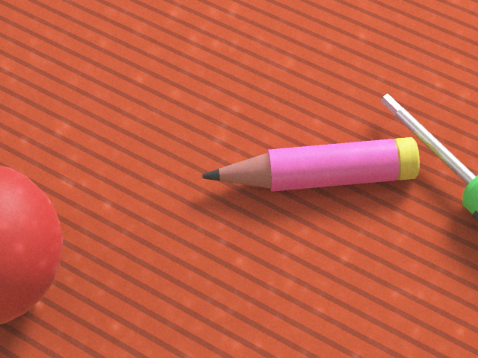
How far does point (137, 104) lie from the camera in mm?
428

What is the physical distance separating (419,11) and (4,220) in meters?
0.233

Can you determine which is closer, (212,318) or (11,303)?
(11,303)

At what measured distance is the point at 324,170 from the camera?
1.279 ft

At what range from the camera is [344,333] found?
0.368 meters

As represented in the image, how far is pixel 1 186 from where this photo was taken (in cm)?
34.1

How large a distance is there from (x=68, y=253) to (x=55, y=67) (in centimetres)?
10.0

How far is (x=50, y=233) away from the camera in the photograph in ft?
1.139

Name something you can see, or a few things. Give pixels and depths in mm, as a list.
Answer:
- marker (326, 165): 390 mm

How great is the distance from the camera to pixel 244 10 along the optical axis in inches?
18.03

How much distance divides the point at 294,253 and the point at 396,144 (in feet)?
0.208

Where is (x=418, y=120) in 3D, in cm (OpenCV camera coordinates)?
(8.1, -2.6, 42.2)

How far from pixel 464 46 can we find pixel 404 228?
0.347 ft

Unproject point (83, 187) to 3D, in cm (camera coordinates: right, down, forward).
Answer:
(-6.8, 0.4, 40.5)

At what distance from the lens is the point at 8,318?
0.348 metres

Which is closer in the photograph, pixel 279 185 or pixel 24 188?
pixel 24 188

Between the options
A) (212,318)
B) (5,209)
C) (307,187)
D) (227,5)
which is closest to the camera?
(5,209)

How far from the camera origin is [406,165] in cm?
39.2
